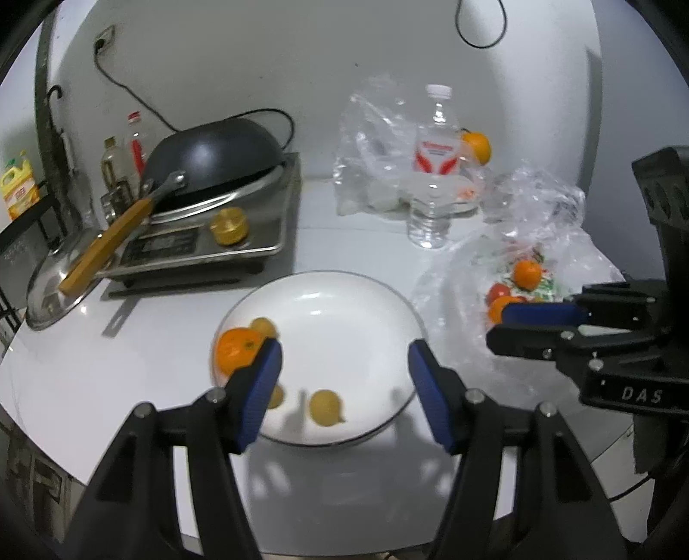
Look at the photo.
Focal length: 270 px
Prompt: Estimate the distance from the camera to the point at (383, 228). Give it in inches.
Response: Around 16.5 inches.

Prompt: How much more distant than the point at (415, 410) is the point at (312, 317) (inches)?
Response: Around 3.0 inches.

Prompt: Please tell me whether the point at (332, 340) or the point at (282, 153) is farther from the camera.
Response: The point at (282, 153).

Prompt: From this vantage point, how far off is the point at (298, 82) (inches)?
Response: Around 19.5 inches.

Prompt: Find the depth of the point at (128, 251). Give it in inches.
Response: Around 10.5 inches.

Prompt: The point at (312, 317) is how far from the point at (383, 228) (inches)?
Response: Around 8.7 inches.

